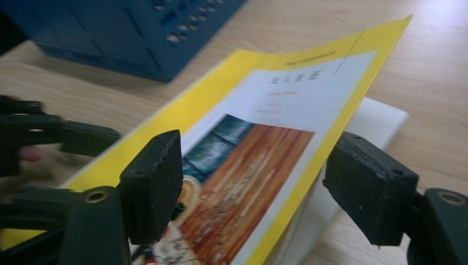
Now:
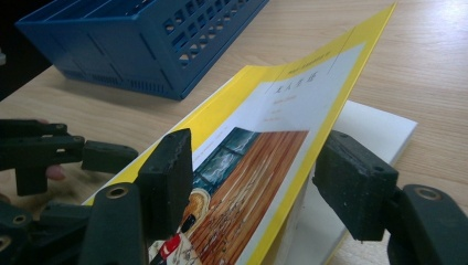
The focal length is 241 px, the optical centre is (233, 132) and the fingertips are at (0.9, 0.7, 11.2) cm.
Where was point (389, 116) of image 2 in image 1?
[379, 105]
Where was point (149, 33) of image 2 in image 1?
[137, 9]
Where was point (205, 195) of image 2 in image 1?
[195, 184]
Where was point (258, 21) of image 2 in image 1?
[252, 5]
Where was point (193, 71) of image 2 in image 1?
[183, 53]
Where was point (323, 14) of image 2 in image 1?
[318, 2]
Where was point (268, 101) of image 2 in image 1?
[263, 91]
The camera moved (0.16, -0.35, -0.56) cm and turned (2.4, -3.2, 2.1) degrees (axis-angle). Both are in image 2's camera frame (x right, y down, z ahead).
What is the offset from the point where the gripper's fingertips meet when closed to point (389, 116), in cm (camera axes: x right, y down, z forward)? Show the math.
Match in image 1: (379, 105)
Lens distortion: small
Without the rotation = (379, 105) rotated by (-2.4, 3.2, -2.1) degrees = (396, 109)
Parallax in x = 396 − 389 = 7 px, too small to triangulate
Depth by eye ≈ 15.3 cm
Right of the camera = (x − centre x) × depth / focal length = (389 − 233) × 15.3 / 241 = 9.9 cm
Down from the camera = (y − centre y) × depth / focal length = (116 − 132) × 15.3 / 241 = -1.0 cm
From the fingertips = (right, down, depth) − fingertips = (9.9, -1.0, 15.3) − (0.9, 0.7, 11.2) = (9.0, -1.7, 4.1) cm
Between the fingers? no
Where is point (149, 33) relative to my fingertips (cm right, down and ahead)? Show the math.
Match in image 1: (137, 9)
Lens distortion: small
Without the rotation = (137, 9) rotated by (-2.4, 3.2, -2.1) degrees = (150, 27)
Parallax in y = 27 − 33 = -6 px, too small to triangulate
Depth by eye ≈ 20.1 cm
Right of the camera = (x − centre x) × depth / focal length = (149 − 233) × 20.1 / 241 = -7.0 cm
Down from the camera = (y − centre y) × depth / focal length = (33 − 132) × 20.1 / 241 = -8.3 cm
From the fingertips = (right, down, depth) − fingertips = (-7.0, -8.3, 20.1) − (0.9, 0.7, 11.2) = (-7.9, -9.0, 8.9) cm
Between the fingers? no
